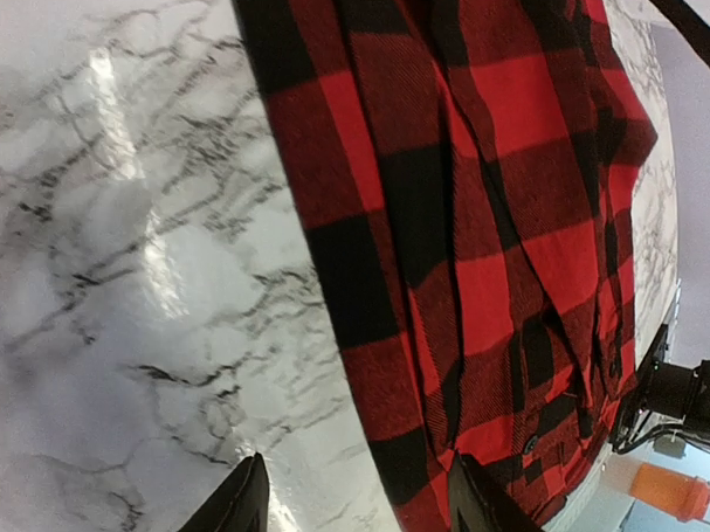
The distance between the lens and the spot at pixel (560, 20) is 136 mm.
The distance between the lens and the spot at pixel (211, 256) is 97 mm.
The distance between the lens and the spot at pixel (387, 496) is 144 mm.
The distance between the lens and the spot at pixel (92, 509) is 81 mm.
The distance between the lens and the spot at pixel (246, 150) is 99 mm.
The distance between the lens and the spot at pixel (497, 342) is 153 mm.
